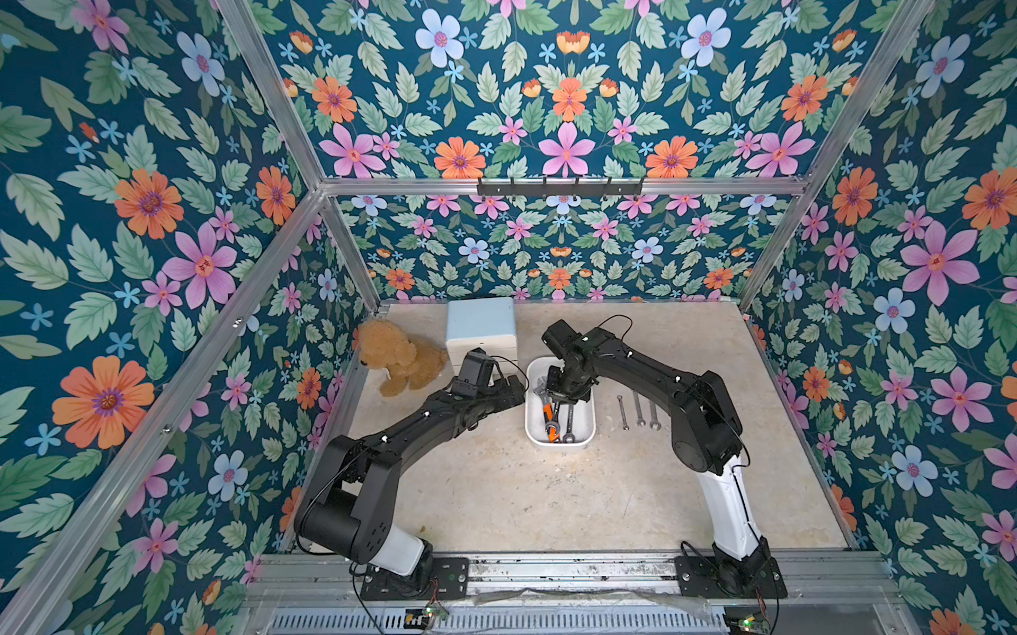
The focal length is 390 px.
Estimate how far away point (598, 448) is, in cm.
92.3
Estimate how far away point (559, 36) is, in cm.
72.7
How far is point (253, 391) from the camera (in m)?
0.78
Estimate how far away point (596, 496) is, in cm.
85.6
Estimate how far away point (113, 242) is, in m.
0.52
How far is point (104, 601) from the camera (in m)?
0.51
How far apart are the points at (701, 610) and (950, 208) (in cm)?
81.4
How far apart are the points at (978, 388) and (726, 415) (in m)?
0.41
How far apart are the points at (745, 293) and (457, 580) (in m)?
1.11
